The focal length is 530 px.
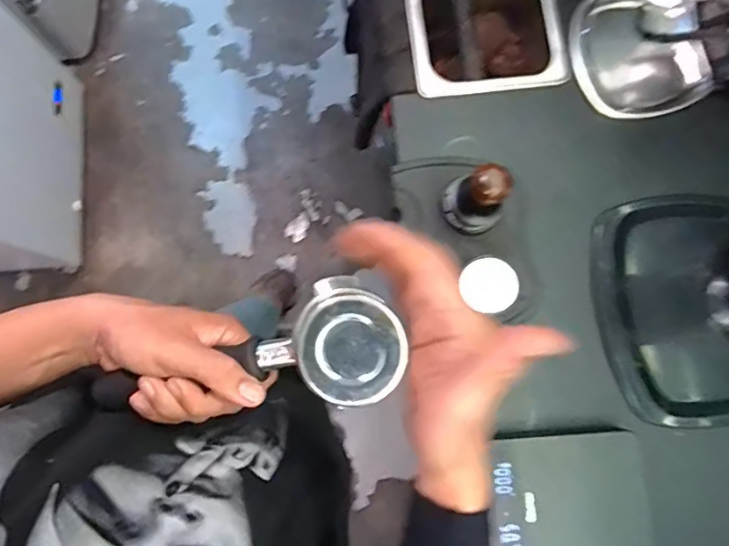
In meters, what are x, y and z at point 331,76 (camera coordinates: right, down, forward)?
(-0.108, -0.624, 1.638)

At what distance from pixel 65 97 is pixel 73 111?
4.5cm

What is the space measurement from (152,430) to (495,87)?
526mm

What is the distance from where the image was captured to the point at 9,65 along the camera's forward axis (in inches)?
46.74

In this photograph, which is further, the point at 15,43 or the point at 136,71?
the point at 136,71

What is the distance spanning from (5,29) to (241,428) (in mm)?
1300

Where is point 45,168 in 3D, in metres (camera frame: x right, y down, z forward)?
(-0.851, -0.280, 1.333)

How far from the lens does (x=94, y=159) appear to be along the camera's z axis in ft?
5.08

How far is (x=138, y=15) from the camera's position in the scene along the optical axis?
168.8 centimetres

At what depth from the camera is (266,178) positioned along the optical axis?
1.60m

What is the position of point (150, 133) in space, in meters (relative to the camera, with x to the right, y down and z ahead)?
(-0.680, -0.442, 1.605)

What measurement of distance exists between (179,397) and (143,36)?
170.6 cm

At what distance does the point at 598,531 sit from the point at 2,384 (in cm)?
54.3

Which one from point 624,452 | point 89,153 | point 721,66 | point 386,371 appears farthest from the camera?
point 89,153

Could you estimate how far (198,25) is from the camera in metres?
1.69

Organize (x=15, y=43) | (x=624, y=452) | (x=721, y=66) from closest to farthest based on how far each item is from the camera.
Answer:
(x=624, y=452)
(x=721, y=66)
(x=15, y=43)

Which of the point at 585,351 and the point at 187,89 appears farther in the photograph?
the point at 187,89

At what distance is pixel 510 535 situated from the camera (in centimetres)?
54.1

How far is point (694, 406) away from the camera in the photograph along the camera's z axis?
58.1 centimetres

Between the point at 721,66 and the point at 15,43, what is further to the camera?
the point at 15,43

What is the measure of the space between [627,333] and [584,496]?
0.609ft

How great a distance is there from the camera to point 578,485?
0.55 meters

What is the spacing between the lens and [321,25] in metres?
1.67
